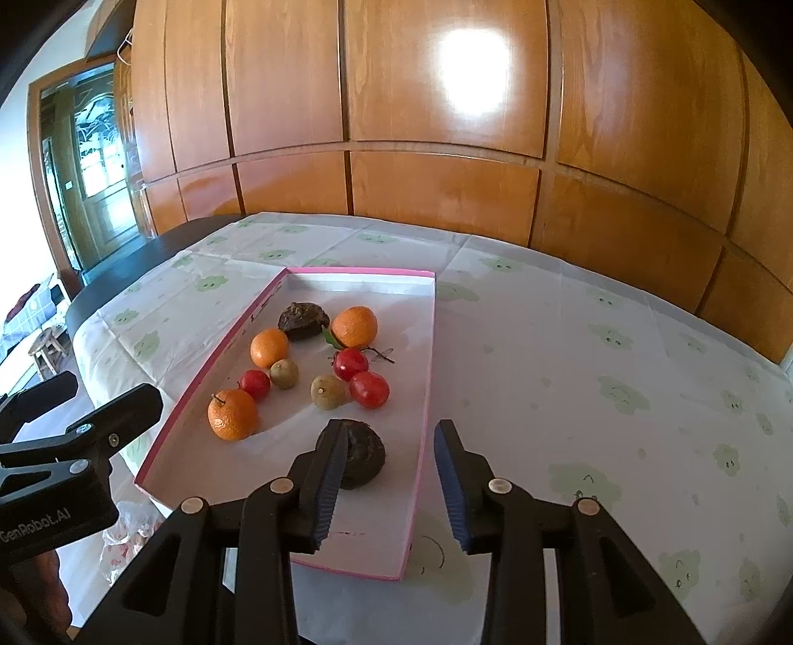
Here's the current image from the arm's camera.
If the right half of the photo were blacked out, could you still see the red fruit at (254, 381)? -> yes
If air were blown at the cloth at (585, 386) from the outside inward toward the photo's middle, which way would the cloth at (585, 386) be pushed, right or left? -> left
